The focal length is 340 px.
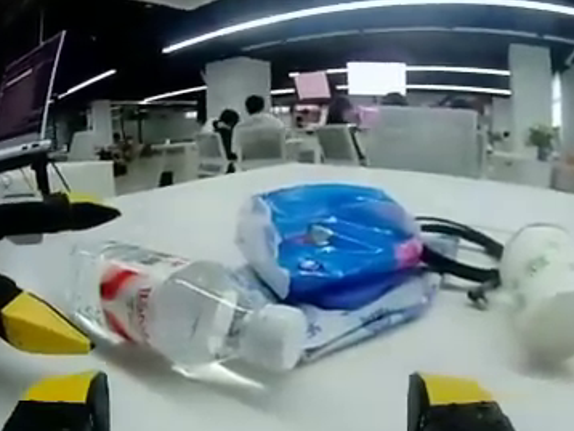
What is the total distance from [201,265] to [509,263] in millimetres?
213

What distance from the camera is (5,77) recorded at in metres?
0.631

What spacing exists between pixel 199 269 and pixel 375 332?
123 millimetres

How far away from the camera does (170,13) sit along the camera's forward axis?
3.618m

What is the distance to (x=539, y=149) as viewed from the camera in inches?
108.48

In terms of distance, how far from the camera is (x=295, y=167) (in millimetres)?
1178

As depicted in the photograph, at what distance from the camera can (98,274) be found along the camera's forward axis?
0.590 feet

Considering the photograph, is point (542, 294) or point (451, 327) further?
point (451, 327)

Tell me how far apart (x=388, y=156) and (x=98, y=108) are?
4.586 meters

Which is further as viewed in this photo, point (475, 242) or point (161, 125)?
point (161, 125)

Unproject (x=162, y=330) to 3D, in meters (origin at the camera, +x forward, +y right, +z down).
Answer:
(0.158, -0.063, 0.059)

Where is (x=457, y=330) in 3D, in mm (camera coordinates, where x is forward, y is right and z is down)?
(207, 121, 79)

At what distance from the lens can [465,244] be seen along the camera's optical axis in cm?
37.4

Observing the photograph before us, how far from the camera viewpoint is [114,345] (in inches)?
7.38

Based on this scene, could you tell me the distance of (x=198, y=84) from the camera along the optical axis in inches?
186.43

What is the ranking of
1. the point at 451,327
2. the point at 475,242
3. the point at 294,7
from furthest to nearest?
the point at 294,7 → the point at 475,242 → the point at 451,327

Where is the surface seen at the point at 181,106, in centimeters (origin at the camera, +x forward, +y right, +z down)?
(480.2, -157.0, -167.9)

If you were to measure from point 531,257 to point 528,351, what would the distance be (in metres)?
0.062

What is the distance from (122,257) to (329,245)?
0.478 feet

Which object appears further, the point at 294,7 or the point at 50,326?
the point at 294,7

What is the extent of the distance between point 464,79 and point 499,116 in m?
0.781

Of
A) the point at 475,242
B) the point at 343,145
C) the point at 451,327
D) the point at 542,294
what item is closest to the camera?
the point at 542,294

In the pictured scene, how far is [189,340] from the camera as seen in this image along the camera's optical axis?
0.525 ft
